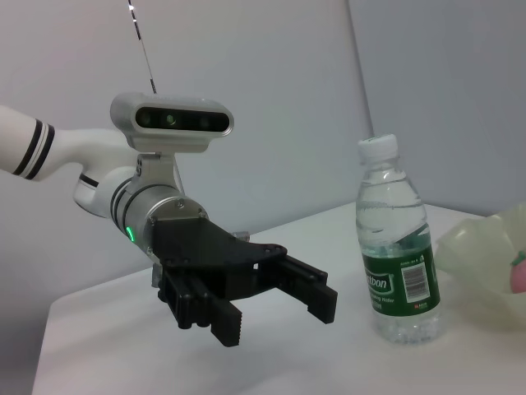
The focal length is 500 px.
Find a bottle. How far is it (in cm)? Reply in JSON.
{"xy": [391, 217], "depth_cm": 40.8}
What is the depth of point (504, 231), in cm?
52.1
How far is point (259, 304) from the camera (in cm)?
57.3
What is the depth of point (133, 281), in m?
0.754
